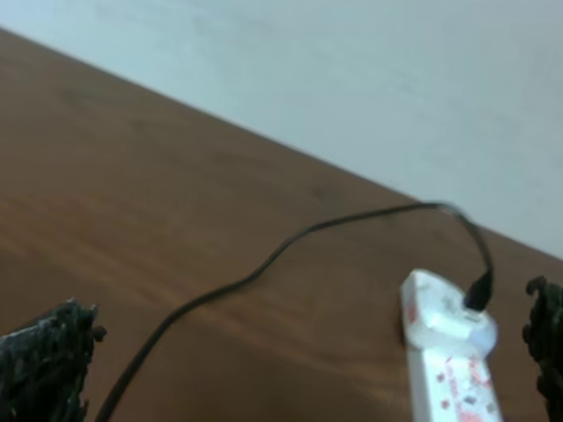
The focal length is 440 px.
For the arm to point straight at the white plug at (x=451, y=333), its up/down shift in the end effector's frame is 0.180m down.
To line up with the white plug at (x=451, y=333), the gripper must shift right.
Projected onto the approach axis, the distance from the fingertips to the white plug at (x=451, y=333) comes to 0.187m.
